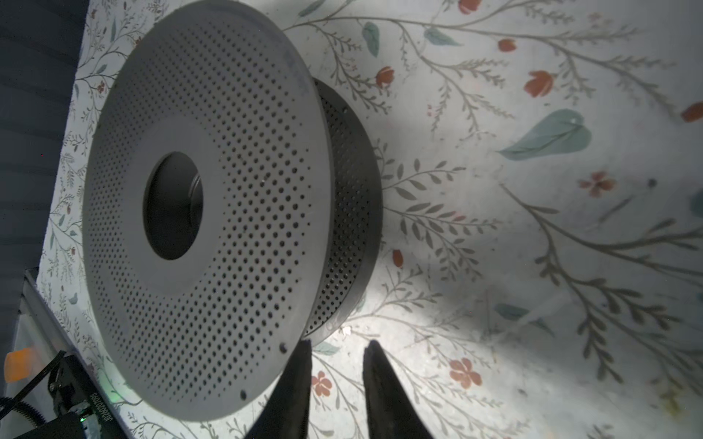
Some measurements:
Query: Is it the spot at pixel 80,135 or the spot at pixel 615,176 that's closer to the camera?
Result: the spot at pixel 615,176
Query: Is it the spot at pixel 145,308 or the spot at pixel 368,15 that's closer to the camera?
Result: the spot at pixel 145,308
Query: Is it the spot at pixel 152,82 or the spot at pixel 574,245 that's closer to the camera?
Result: the spot at pixel 574,245
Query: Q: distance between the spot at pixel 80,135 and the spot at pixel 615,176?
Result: approx. 53.1 centimetres
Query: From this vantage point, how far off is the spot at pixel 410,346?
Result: approx. 13.7 centimetres
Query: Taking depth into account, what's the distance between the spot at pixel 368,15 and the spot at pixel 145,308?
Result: approx. 20.9 centimetres
